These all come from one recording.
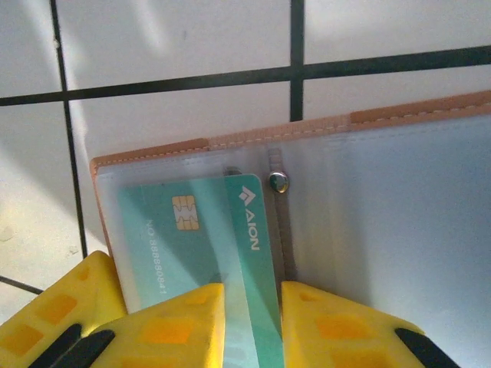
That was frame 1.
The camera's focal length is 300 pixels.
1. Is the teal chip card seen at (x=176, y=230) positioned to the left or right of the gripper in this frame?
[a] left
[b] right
a
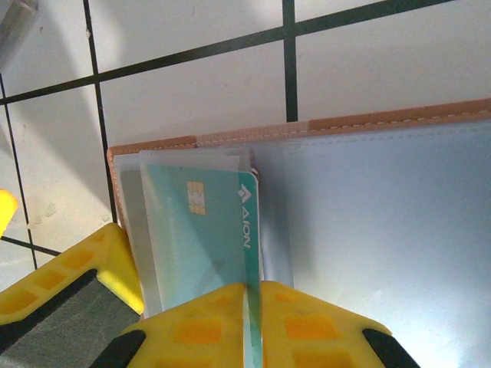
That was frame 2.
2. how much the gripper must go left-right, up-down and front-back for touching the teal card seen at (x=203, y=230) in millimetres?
Left 17 millimeters, up 9 millimeters, forward 24 millimeters.
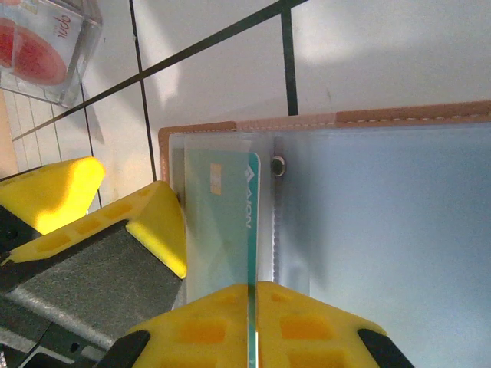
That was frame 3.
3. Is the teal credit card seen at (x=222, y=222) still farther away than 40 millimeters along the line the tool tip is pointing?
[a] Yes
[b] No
b
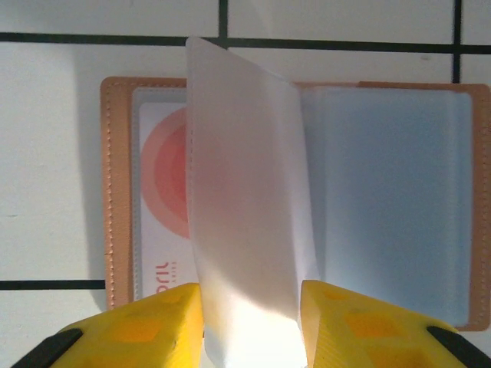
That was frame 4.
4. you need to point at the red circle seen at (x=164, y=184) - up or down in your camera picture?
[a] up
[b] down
a
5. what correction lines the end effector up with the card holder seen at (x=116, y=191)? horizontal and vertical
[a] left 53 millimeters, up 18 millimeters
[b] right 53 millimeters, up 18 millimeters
a
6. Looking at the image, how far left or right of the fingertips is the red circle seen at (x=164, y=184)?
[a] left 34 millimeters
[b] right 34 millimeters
a
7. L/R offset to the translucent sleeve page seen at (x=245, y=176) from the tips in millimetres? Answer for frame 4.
Left 2 millimeters.
